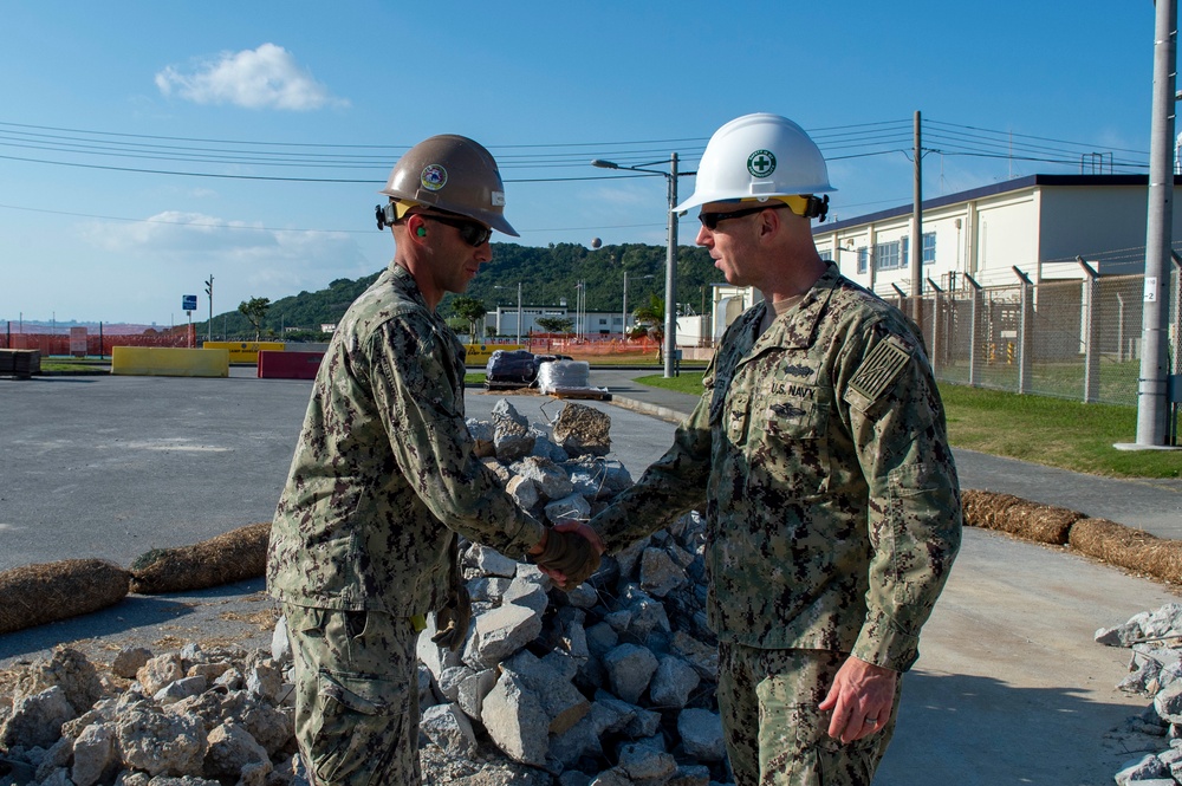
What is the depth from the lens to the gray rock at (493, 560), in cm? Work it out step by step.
Edges: (465, 551), (515, 575)
Actual span parallel to the image plane ~ 27.2 cm
Span in the image = sqrt((515 - 465)**2 + (575 - 551)**2) = 55 px
Focal length ~ 980 px
Distance from the camera = focal length * actual span / span in the image = 980 * 27.2 / 55 = 484.7 cm
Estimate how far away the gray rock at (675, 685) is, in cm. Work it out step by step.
Edges: (681, 659), (662, 708)
Actual span parallel to the image plane ~ 23.9 cm
Span in the image = sqrt((681 - 662)**2 + (708 - 659)**2) = 53 px
Distance from the camera = focal length * actual span / span in the image = 980 * 23.9 / 53 = 441.9 cm
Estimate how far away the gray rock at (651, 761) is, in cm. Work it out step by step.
Edges: (617, 766), (677, 766)
Actual span parallel to the image plane ~ 24.3 cm
Span in the image = 677 - 617 = 60 px
Distance from the camera = focal length * actual span / span in the image = 980 * 24.3 / 60 = 396.9 cm
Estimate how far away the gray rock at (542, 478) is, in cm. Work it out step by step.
Edges: (523, 457), (568, 495)
Actual span parallel to the image plane ~ 31.9 cm
Span in the image = sqrt((568 - 523)**2 + (495 - 457)**2) = 59 px
Distance from the camera = focal length * actual span / span in the image = 980 * 31.9 / 59 = 529.9 cm
